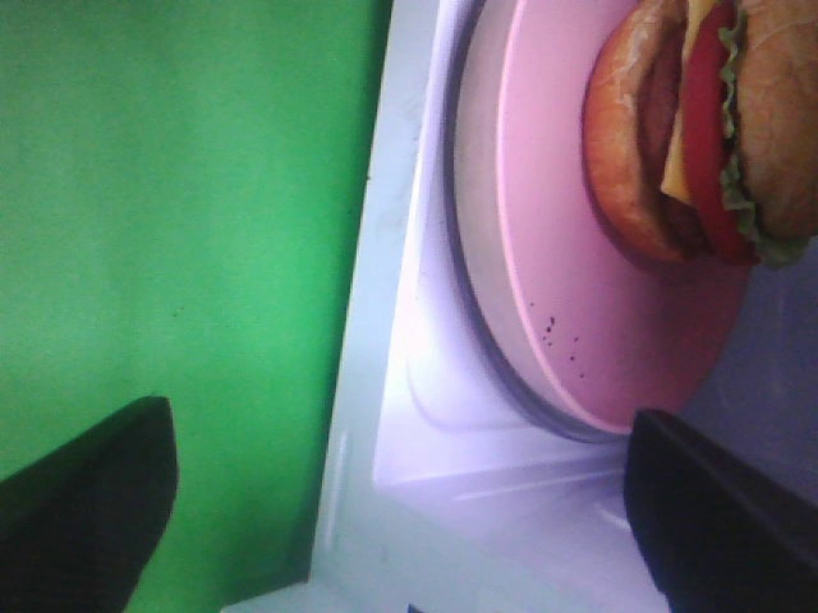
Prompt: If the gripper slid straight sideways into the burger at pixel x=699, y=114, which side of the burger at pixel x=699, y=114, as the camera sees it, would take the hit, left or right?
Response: left

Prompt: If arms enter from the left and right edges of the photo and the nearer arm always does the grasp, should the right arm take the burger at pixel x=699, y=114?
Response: yes

